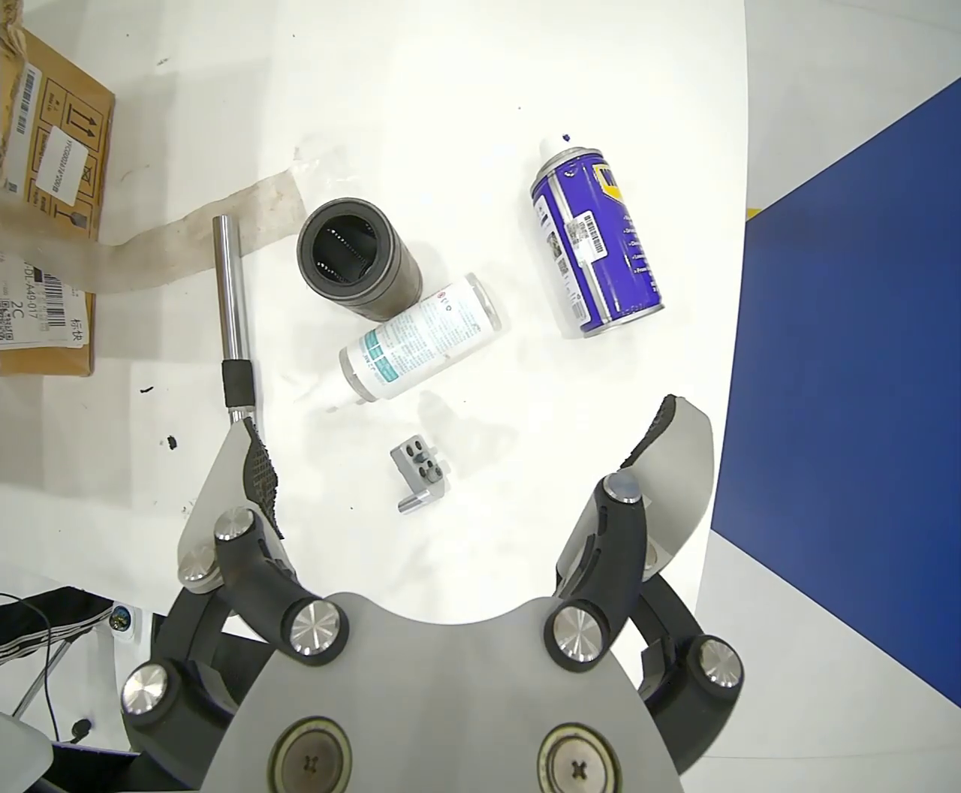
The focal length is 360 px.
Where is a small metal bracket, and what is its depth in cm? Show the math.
Location: (418, 469)
Endpoints: (402, 443), (426, 502)
Apparent size = sqrt((426 - 402)^2 + (502 - 443)^2) = 64 px
Physical size ≈ 4.0 cm
Distance from the camera = focal length * physical size / apparent size = 360 * 4.0 / 64 = 22.5 cm
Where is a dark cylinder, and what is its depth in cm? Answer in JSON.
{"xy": [356, 259], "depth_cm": 21.3}
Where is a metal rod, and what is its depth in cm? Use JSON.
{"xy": [233, 315], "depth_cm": 25.2}
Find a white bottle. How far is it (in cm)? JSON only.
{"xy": [421, 339], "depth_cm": 20.4}
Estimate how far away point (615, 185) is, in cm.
18.8
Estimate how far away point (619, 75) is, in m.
0.225
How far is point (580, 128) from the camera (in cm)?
22.8
